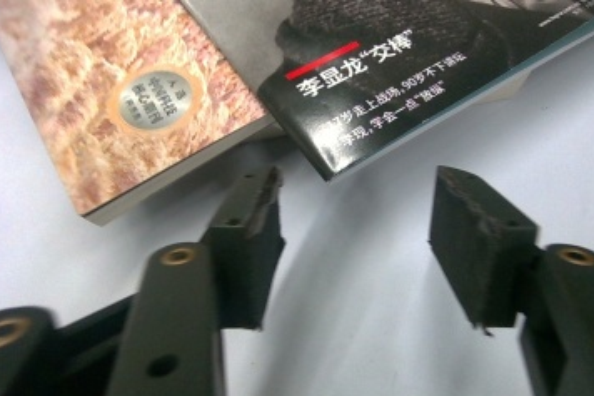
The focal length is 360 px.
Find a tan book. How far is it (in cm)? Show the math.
Position in the image: (122, 92)
Endpoints: (33, 117), (197, 24)
Size in the image = sqrt((197 - 33)^2 + (117 - 24)^2) = 189 px
Real size ≈ 6.3 cm
Distance = focal length * real size / size in the image = 360 * 6.3 / 189 = 12.0 cm
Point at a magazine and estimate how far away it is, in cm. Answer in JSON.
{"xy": [446, 76], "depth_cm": 10.4}
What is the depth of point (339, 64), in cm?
11.7
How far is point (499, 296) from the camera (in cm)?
7.6
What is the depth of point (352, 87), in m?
0.112
